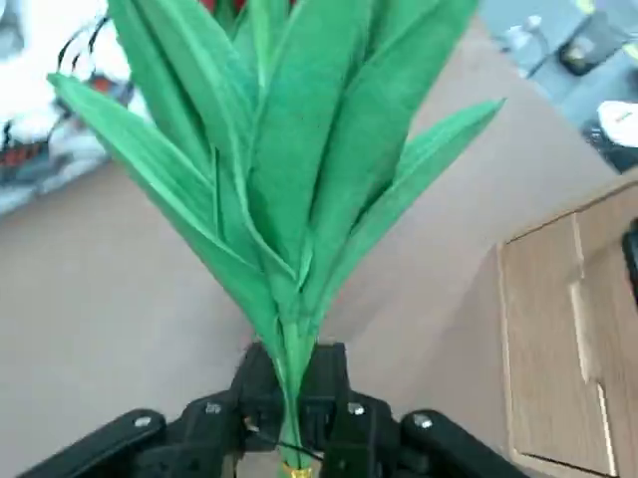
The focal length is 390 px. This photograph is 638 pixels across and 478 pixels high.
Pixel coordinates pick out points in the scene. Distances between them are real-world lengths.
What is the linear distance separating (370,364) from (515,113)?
58.7 cm

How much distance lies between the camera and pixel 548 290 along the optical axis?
1.720 feet

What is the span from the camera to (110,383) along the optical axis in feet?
1.53

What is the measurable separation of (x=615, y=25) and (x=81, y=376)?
2.48 metres

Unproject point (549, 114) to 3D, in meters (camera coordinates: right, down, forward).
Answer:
(0.471, -0.268, 0.792)

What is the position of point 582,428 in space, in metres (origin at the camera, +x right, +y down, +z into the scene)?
(0.302, 0.215, 0.442)

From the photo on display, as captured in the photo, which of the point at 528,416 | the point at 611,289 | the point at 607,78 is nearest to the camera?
the point at 611,289

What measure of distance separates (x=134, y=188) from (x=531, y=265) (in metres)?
0.59

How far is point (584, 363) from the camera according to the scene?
0.46 metres

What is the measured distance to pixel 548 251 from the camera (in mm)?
535

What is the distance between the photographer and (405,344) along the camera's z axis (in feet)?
1.85

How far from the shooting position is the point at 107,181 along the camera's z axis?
1.794ft

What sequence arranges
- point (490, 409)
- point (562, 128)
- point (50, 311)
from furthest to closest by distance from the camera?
point (562, 128)
point (490, 409)
point (50, 311)

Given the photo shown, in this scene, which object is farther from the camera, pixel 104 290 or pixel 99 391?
pixel 104 290

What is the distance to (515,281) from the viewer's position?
0.59 metres

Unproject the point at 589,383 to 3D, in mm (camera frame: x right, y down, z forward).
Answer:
(310, 163, 443)

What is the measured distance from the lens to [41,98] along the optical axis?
1.716ft

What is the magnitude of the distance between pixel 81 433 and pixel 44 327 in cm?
13.7

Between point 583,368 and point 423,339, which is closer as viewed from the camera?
point 583,368

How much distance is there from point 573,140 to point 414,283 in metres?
0.49

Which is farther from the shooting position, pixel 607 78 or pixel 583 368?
pixel 607 78

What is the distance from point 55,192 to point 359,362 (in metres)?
0.48

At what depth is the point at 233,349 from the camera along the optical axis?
0.51 meters
